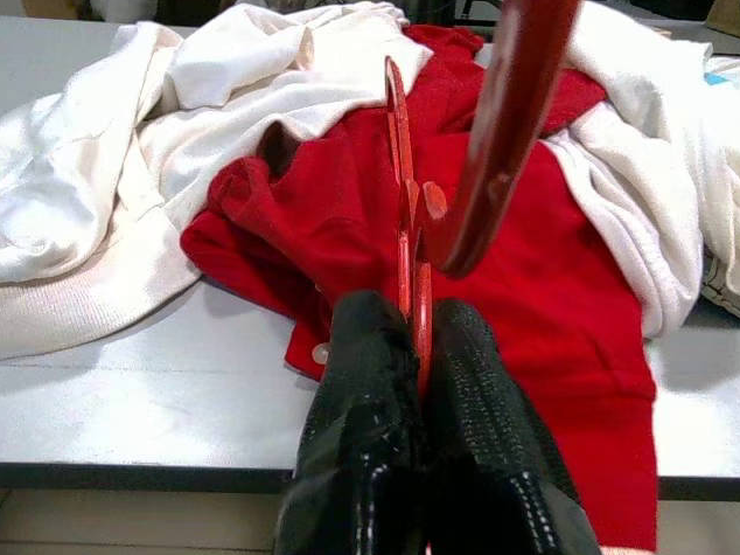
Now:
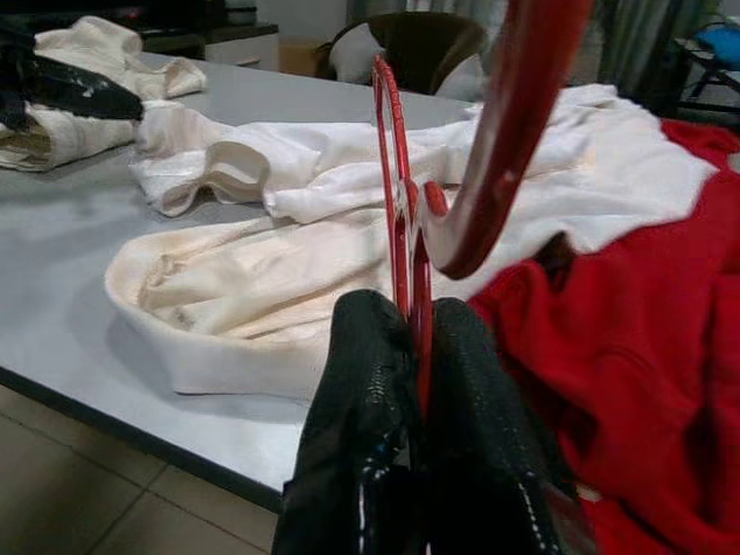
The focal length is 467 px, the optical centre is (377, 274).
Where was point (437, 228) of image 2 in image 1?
on the gripper
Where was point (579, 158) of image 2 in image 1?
[309, 55]
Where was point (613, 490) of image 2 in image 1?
hidden
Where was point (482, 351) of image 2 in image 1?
on the gripper
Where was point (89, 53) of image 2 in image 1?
out of view
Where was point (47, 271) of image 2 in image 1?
out of view
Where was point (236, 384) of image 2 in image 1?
out of view
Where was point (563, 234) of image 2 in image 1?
[279, 123]
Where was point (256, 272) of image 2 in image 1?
out of view
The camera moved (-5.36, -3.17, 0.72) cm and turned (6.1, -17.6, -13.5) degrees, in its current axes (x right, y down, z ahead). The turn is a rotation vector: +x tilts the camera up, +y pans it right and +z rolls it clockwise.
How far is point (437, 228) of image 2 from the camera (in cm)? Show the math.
Same point in image 1: it moves with the camera, so can't triangulate
Depth by eye ≈ 6.4 cm
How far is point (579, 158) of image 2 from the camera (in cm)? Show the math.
Same point in image 1: (309, 55)
Lens distortion: small
With the camera's turn undone = (309, 55) rotated by (-6.1, 17.6, 13.5) degrees = (499, 117)
Shift in x = 499 - 579 = -80 px
Pixels from centre = 499 - 377 = 122 px
Depth = (focal length × move right - pixels from centre × move ahead) / shift = (467 × (-5.36) - 122 × 0.72) / (-80) = (-2503.12 - 87.84) / (-80) = -2590.96 / (-80) = 32.4 cm
